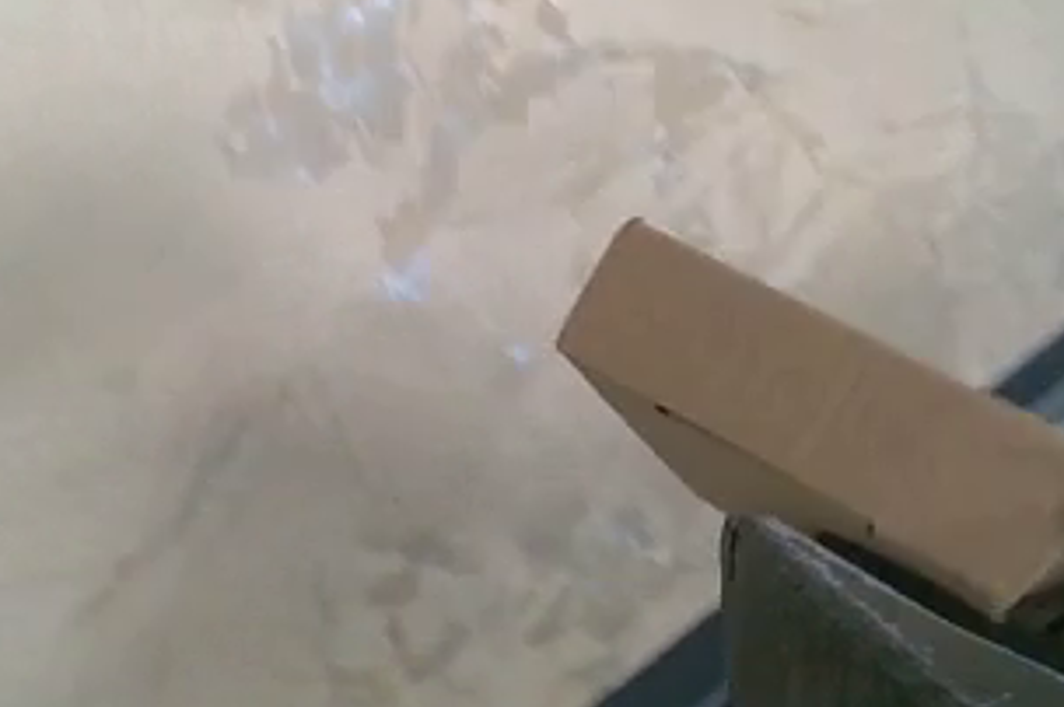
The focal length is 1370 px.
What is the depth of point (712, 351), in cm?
22.3
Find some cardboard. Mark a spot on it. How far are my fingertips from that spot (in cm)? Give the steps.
Where the fingertips would meet: at (321, 537), depth ≈ 14.8 cm
Cardboard: at (782, 414), depth ≈ 21.6 cm
Ahead = object depth - fingertip depth = 21.6 - 14.8 = 6.8 cm
Right of the fingertips ≈ 6.9 cm
Down from the fingertips ≈ -0.8 cm
Straight-line distance = sqrt(ahead^2 + right^2 + down^2) = sqrt(6.8^2 + 6.9^2 + (-0.8)^2) = 9.7 cm
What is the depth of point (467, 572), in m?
0.362
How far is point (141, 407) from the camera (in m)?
0.294
